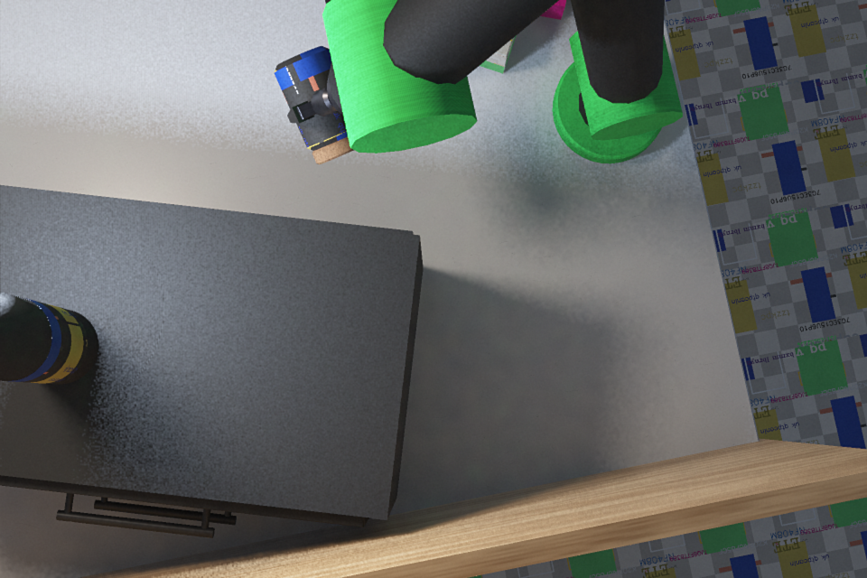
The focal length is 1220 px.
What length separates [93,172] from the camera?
155.1 centimetres

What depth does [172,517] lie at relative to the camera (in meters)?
1.43

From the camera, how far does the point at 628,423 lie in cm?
151.9

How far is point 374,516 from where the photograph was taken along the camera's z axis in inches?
47.76

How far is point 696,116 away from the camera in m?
2.33

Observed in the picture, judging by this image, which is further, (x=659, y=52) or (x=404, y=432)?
(x=404, y=432)

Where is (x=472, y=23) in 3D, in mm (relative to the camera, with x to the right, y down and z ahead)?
(29, -197, 907)

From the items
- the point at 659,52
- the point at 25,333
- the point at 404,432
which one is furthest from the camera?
the point at 404,432

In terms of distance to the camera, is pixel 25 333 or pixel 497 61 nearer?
pixel 25 333

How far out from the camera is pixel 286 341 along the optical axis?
1.23m

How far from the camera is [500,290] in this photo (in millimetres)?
1535

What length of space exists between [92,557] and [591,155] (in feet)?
2.60

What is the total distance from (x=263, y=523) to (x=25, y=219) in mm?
493

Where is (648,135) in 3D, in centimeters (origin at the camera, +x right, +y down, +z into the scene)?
(26.9, -19.2, 151.8)

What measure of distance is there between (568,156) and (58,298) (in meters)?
0.66

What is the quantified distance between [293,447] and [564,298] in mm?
461

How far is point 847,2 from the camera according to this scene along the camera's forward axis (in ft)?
7.71
